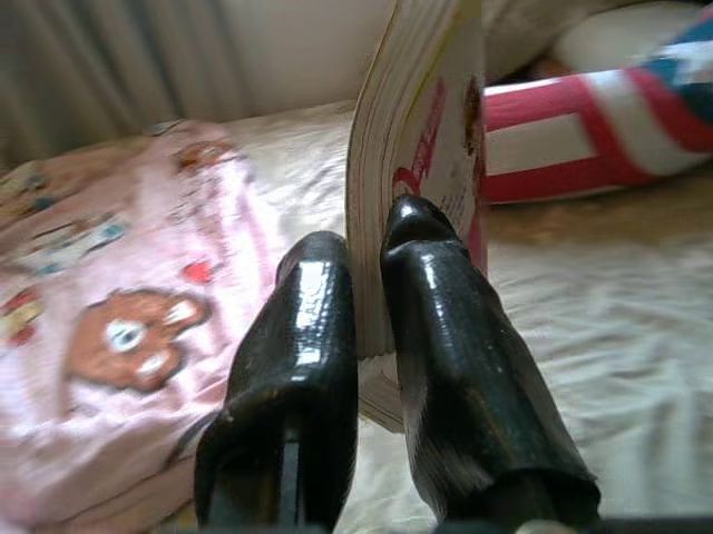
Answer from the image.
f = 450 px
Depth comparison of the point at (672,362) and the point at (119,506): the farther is the point at (672,362).
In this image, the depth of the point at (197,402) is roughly 51.8 cm.
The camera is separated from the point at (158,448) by 45.0 cm.
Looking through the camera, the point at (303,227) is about 86.5 cm away.
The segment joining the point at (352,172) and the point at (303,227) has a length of 79.0 cm.
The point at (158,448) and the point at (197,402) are 7.4 cm apart.
